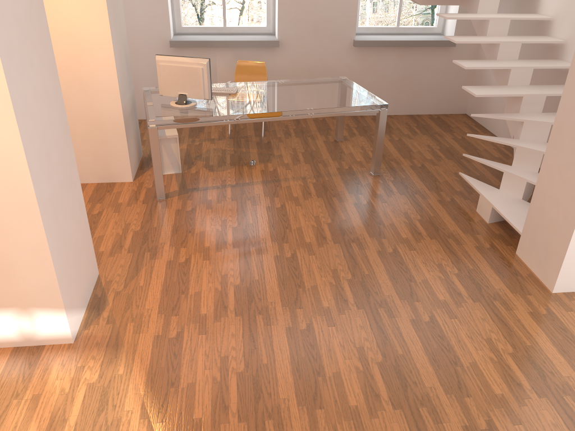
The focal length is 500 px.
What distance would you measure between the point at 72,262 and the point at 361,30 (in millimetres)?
5076

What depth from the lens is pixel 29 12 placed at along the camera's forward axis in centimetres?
248

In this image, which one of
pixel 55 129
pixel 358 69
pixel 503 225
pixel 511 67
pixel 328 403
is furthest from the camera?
pixel 358 69

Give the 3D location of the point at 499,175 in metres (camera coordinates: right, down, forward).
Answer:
(2.20, -0.42, 5.18)

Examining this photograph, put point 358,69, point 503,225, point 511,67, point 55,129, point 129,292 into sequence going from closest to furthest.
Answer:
1. point 55,129
2. point 129,292
3. point 503,225
4. point 511,67
5. point 358,69

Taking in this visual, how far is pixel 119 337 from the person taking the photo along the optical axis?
9.84 feet

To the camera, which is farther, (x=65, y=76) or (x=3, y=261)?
(x=65, y=76)

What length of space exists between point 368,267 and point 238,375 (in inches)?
53.5

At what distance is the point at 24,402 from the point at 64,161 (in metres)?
1.33

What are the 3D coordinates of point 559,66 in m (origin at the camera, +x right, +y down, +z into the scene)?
(2.56, -1.40, 4.69)

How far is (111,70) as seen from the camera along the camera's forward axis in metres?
4.35

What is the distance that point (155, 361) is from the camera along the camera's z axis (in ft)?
9.32

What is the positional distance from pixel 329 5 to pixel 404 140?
189 cm

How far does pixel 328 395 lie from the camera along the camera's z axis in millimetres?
2650

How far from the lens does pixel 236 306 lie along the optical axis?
3.27 m

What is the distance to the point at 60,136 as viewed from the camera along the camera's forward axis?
287 centimetres

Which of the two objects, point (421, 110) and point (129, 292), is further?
point (421, 110)

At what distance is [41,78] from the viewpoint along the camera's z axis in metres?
2.61

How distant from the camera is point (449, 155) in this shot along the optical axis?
5639 millimetres

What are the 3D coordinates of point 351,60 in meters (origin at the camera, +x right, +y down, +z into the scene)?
(0.83, -2.01, 6.45)

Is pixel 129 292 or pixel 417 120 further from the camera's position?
pixel 417 120

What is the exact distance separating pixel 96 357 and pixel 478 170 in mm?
4154

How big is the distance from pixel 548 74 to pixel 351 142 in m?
2.17
